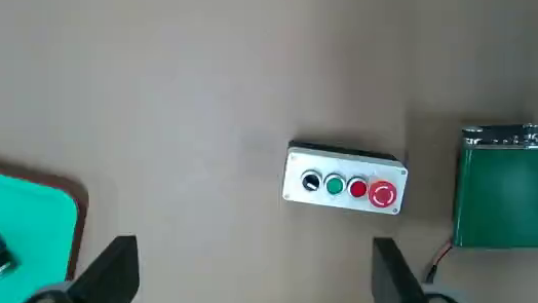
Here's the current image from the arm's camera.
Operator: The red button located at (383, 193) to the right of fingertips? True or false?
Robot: True.
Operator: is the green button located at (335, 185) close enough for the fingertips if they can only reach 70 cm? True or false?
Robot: True.
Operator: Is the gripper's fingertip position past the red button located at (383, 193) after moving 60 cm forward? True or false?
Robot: True.
